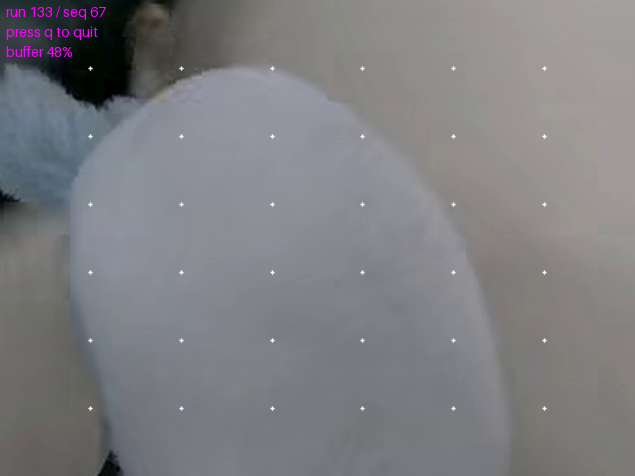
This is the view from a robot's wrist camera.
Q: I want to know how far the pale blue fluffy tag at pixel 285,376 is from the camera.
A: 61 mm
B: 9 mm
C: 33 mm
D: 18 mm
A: A: 61 mm
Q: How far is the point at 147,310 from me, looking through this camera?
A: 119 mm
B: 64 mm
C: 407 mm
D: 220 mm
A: B: 64 mm
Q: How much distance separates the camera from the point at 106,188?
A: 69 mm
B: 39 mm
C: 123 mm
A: A: 69 mm
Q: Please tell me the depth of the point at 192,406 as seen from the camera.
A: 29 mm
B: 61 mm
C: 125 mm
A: B: 61 mm
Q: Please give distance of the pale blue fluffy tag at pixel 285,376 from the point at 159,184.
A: 20 mm
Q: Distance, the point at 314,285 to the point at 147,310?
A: 13 mm
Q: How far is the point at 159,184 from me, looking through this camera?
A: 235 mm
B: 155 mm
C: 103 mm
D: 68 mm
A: D: 68 mm
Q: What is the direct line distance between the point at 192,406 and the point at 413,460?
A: 17 mm
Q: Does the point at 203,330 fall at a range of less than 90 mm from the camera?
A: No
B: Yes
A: B: Yes
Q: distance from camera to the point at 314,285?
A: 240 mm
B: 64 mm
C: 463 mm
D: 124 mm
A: B: 64 mm
